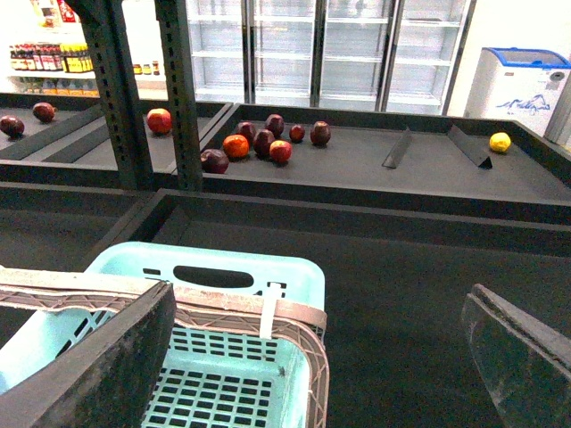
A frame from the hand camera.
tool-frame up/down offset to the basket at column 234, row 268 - down: 21.4cm
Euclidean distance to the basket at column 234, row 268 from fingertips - 36.3cm
